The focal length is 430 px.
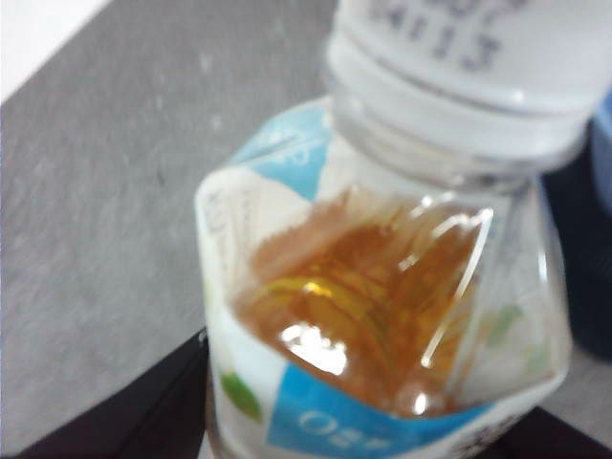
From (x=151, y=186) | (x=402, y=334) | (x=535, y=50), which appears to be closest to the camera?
(x=402, y=334)

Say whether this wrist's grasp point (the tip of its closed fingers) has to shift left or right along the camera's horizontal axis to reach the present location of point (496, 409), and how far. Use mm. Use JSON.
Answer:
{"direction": "right", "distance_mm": 32}

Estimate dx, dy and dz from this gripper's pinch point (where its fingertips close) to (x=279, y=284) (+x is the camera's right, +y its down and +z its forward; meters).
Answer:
(-0.015, -0.007, 0.061)

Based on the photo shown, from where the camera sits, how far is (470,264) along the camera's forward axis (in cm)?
18.5

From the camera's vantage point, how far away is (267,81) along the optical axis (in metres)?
0.380

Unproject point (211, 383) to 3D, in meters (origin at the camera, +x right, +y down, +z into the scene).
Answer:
(-0.022, 0.034, 0.096)

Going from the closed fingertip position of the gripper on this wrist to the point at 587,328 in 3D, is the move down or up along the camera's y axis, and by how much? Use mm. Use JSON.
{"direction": "down", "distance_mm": 22}

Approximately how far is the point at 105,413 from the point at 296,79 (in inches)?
12.95

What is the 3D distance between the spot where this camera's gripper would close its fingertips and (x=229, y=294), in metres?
0.052

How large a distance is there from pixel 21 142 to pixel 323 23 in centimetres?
41.8

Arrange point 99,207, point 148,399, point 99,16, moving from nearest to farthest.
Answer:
point 148,399
point 99,207
point 99,16

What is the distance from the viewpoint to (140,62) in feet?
1.540

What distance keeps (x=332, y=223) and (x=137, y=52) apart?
398mm

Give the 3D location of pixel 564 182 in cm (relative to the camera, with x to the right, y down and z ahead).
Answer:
(14.6, -2.8, 25.3)

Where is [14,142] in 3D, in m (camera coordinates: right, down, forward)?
(-0.377, -0.111, 0.551)

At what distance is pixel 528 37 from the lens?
0.207 metres

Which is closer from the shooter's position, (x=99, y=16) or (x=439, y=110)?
(x=439, y=110)

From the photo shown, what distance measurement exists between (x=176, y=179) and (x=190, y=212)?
4.0 centimetres

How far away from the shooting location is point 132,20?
495 mm

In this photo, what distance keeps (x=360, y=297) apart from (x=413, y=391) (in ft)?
0.199

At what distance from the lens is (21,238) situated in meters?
0.495

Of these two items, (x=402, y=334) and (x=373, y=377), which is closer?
(x=373, y=377)

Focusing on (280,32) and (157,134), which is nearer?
(280,32)

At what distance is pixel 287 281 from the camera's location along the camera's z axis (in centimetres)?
15.1

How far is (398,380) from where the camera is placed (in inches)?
3.63

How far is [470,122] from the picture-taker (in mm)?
214

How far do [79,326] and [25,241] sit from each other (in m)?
0.148
